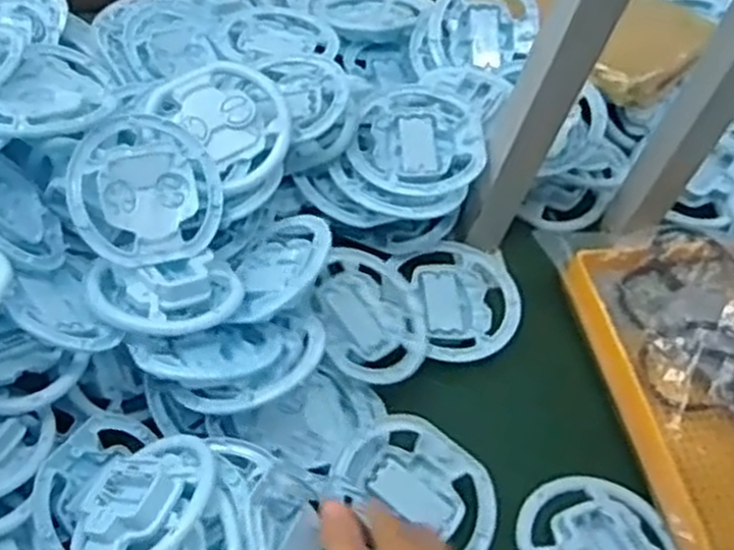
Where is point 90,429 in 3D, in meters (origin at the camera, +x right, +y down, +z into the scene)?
(-0.177, 0.100, 0.492)

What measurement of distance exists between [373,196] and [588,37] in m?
0.173

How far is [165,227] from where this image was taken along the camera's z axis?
51.4 centimetres

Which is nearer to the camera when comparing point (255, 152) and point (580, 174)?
point (255, 152)

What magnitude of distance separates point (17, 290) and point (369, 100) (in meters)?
0.318

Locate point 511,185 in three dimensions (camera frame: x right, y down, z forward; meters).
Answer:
(0.101, -0.067, 0.648)

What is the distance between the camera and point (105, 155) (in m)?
0.498

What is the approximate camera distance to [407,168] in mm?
629

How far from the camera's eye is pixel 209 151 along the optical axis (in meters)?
0.549

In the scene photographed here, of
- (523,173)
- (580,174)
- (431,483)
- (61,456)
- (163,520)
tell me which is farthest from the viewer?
(580,174)

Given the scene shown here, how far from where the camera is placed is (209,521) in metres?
0.443

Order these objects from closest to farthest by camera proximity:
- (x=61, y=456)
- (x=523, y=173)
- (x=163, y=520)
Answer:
(x=163, y=520) → (x=61, y=456) → (x=523, y=173)

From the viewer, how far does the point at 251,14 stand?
0.732 m

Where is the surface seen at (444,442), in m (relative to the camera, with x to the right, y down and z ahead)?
(0.047, 0.112, 0.566)

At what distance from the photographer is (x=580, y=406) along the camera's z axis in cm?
65.7

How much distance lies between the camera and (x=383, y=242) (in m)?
0.673

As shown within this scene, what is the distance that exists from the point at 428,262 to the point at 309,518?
0.890ft

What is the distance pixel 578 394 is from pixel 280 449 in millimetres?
244

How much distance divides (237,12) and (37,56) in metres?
0.217

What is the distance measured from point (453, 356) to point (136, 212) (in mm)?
268

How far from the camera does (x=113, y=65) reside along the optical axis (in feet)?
1.984

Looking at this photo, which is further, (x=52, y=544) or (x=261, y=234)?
(x=261, y=234)

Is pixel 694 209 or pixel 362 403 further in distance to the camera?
pixel 694 209
